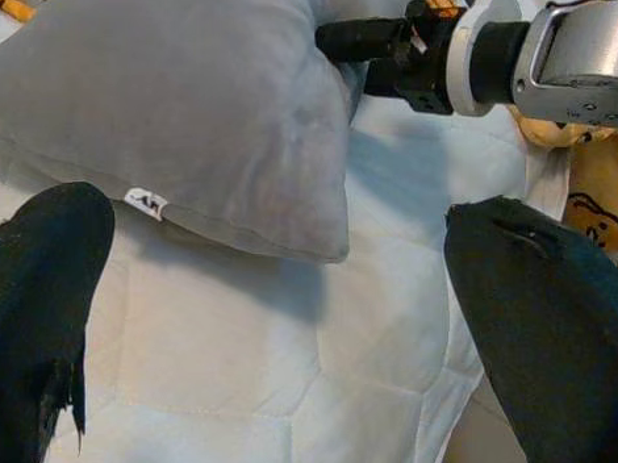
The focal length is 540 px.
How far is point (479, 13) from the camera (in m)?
0.303
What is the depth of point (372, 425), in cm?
30.4
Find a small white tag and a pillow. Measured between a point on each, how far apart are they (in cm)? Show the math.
Small white tag: at (143, 200), depth: about 29.3 cm
Pillow: at (170, 82), depth: about 28.2 cm
Gap in the image plane: about 6.5 cm
Depth gap = 29.3 - 28.2 = 1.1 cm
Total distance = sqrt(gap in the image plane^2 + depth gap^2) = sqrt(6.5^2 + 1.1^2) = 6.6 cm
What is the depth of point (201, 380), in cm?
28.6
